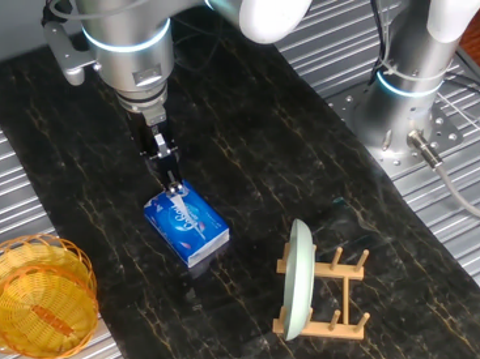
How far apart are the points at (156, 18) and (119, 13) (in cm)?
4.8
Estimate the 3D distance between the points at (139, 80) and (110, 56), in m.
0.044
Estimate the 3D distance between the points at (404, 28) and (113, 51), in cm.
51.0
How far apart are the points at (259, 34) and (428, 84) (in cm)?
51.6
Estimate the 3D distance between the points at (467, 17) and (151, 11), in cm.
53.8
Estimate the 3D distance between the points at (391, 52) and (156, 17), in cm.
50.4
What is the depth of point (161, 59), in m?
0.720
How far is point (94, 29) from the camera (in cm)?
66.0
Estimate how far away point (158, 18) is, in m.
0.670
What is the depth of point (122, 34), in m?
0.658
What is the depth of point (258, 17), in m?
0.618
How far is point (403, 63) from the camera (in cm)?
102.2
